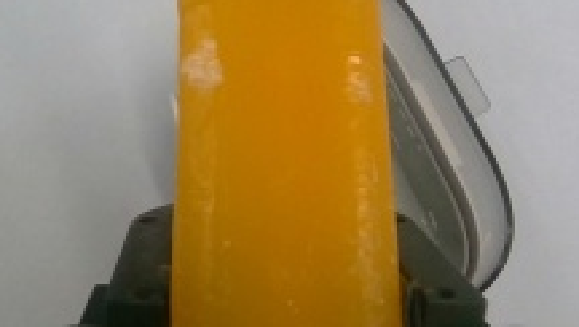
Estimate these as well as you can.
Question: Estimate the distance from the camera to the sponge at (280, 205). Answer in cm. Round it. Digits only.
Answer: 8

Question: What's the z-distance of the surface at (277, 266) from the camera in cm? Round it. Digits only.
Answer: 8

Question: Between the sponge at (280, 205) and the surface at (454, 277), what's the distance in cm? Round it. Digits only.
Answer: 3

